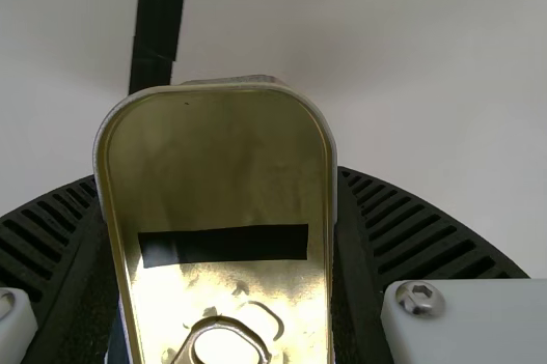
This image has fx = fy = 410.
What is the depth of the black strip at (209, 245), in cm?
9.6
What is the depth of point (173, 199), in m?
0.094
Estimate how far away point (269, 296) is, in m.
0.098
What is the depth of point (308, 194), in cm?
9.4
